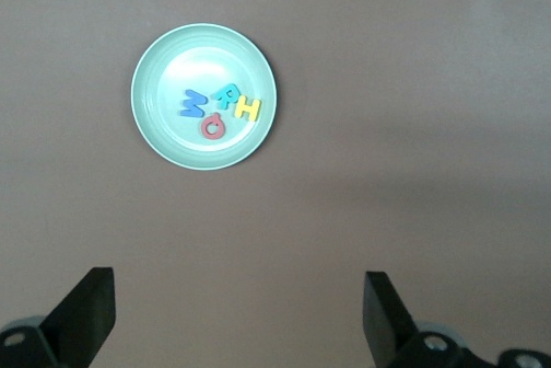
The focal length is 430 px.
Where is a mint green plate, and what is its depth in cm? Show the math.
Position in the image: (201, 71)
Edges: (131, 96), (276, 96)
Size in pixels = 276 - 131 = 145 px
Real size ≈ 19.9 cm
Distance from the camera = focal length × real size / size in pixels = 430 × 19.9 / 145 = 59.0 cm
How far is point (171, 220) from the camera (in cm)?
62.9
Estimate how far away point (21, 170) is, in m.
0.625
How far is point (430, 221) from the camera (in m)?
0.620
